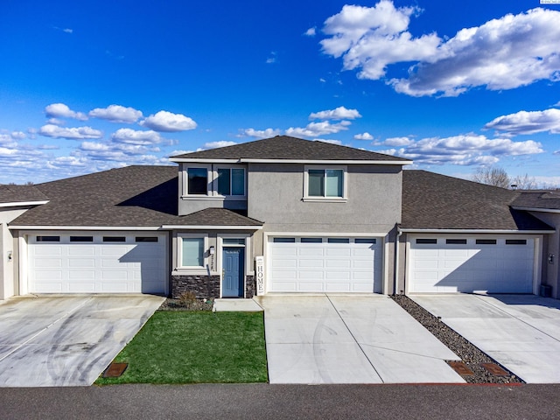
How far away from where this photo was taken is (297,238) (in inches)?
589

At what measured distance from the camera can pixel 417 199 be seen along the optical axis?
1691cm

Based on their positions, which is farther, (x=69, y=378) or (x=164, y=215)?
(x=164, y=215)

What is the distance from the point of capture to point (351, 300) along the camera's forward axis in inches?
561

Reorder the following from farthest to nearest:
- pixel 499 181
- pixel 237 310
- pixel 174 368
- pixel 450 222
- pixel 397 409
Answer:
pixel 499 181 > pixel 450 222 > pixel 237 310 > pixel 174 368 > pixel 397 409

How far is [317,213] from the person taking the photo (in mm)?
14836

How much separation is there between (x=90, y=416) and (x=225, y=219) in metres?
8.17

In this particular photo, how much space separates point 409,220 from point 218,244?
7331 mm

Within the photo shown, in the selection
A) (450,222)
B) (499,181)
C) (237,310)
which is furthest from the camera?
(499,181)

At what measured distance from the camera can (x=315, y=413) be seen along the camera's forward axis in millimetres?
6902

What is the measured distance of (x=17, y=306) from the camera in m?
13.0

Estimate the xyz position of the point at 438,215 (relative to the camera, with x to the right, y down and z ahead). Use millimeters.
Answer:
(6238, 223, 15492)

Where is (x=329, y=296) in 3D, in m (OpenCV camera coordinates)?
(1.85, 3.22, 14.74)

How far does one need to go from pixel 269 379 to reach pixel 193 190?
8.78 metres

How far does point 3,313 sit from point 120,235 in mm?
4204

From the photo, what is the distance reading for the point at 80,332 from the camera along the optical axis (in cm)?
1070

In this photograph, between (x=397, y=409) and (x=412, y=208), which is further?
(x=412, y=208)

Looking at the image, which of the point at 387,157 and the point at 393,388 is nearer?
the point at 393,388

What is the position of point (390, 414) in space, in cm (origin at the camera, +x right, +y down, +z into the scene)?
(194, 358, 692)

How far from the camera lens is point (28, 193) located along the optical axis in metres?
15.5

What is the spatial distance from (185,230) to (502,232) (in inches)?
462

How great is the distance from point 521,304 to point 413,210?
4987 mm

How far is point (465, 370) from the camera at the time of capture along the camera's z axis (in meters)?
8.66
